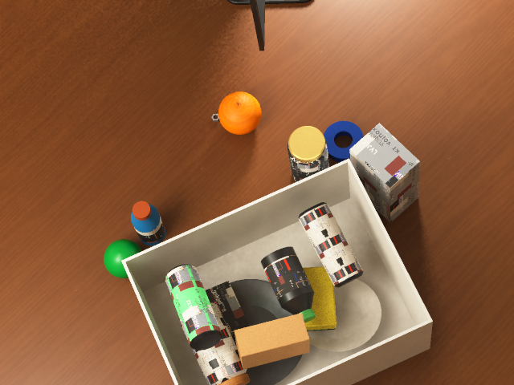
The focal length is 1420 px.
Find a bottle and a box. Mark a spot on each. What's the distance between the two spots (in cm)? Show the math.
Bottle: at (148, 223), depth ≈ 235.2 cm
Box: at (272, 341), depth ≈ 220.0 cm
Offset across the image ≈ 27.3 cm
Depth offset = 235.2 - 220.0 = 15.2 cm
Distance = sqrt(offset across the image^2 + depth offset^2) = sqrt(27.3^2 + 15.2^2) = 31.2 cm
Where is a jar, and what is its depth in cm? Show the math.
Location: (307, 152)
Opposite edges: (303, 126), (312, 174)
Size in the image = sqrt((312 - 303)^2 + (174 - 126)^2) = 49 px
True size ≈ 8.4 cm
Distance from the camera = focal length * true size / size in the image = 1420 * 8.4 / 49 = 243.4 cm
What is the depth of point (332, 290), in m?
2.305
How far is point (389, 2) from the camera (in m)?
2.563
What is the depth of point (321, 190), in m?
2.342
